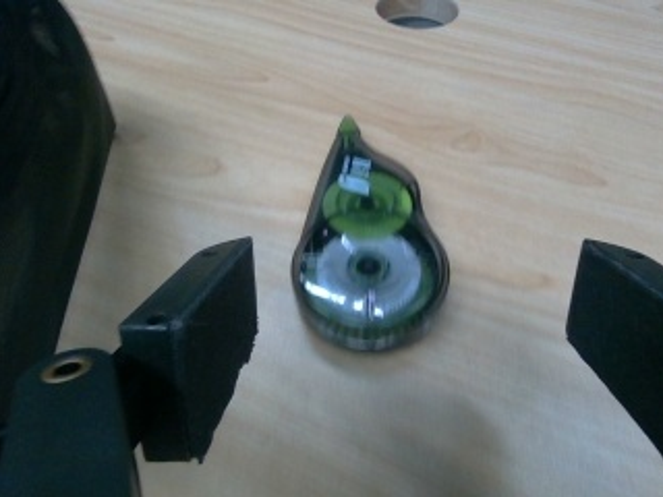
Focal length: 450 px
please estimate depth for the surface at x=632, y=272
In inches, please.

3.0in

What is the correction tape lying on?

A light wood-grain surface

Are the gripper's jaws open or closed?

Open

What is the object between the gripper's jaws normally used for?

It is used to cover up writing mistakes with white tape.

